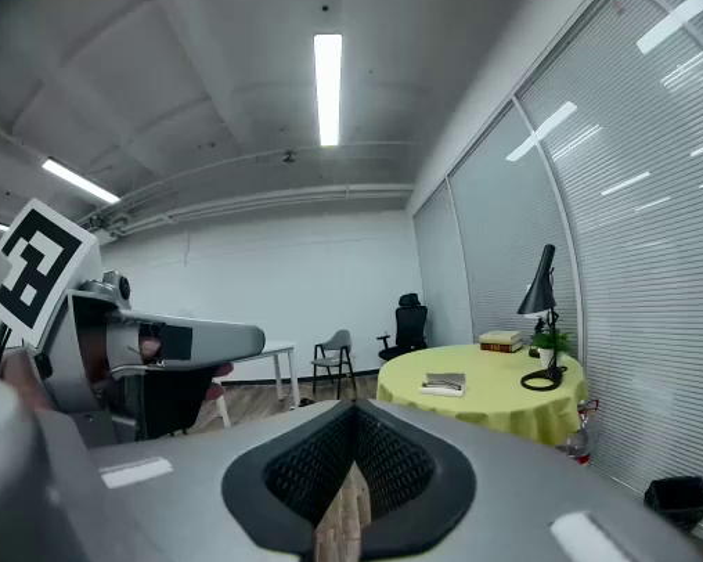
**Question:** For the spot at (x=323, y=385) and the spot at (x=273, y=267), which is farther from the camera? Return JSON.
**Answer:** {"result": "spot at (x=273, y=267)"}

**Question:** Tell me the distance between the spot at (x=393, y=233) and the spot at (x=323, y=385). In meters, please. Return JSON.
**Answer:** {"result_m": 2.52}

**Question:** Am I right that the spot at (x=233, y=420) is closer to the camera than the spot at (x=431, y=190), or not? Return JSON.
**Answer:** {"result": true}

